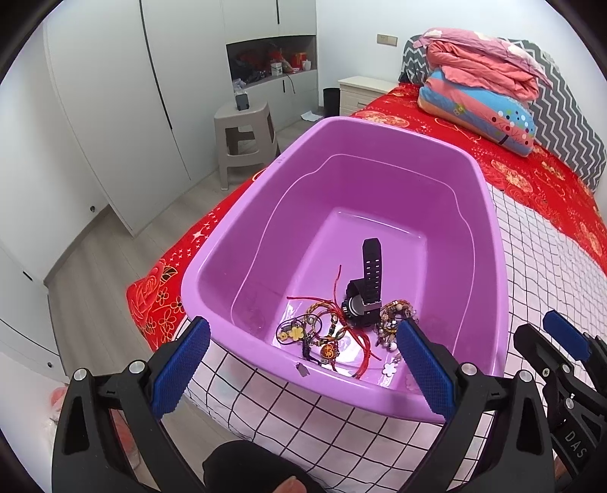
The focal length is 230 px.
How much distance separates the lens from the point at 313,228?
0.385m

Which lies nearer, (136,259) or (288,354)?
(288,354)

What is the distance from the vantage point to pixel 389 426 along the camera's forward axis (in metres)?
0.223

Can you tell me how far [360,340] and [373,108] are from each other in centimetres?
97.5

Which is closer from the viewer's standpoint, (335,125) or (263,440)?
(263,440)

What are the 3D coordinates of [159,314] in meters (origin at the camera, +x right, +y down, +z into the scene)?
(-0.249, 0.106, 0.335)

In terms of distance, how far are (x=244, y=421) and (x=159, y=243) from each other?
3.843 ft

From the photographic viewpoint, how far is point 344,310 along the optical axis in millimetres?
314

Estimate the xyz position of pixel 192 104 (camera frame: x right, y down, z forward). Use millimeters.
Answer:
(-652, -872, 1040)

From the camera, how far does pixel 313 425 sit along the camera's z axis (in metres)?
0.235

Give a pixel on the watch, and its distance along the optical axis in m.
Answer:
(366, 291), 0.261 m

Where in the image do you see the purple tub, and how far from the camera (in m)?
(213, 246), 0.175 m

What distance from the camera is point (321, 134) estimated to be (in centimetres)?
30.3

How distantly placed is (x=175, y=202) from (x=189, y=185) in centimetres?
14.7

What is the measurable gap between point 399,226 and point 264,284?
0.283 meters

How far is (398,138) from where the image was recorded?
30.7cm

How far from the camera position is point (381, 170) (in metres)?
0.357

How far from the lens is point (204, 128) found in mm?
1208

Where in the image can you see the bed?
[550,265]
